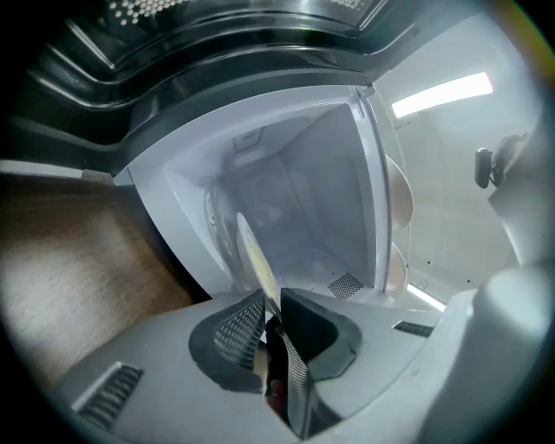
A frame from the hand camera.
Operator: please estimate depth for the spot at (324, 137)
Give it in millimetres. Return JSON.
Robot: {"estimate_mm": 146}
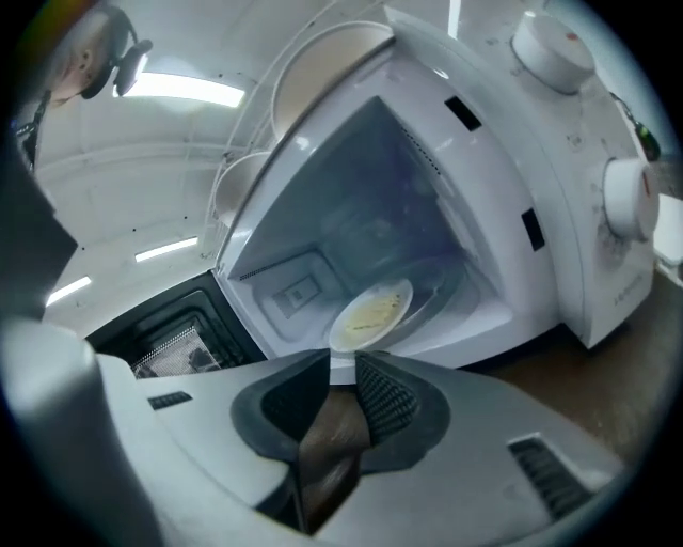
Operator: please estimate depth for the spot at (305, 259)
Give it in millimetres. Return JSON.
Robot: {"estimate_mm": 377}
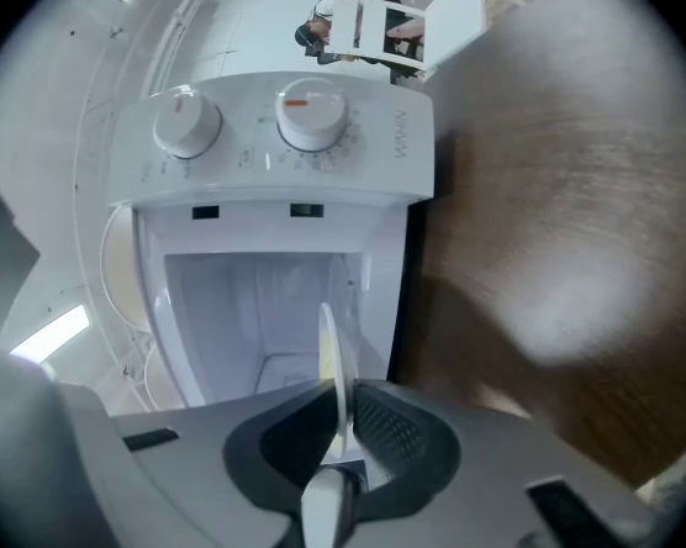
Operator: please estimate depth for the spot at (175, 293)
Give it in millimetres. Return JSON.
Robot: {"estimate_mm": 134}
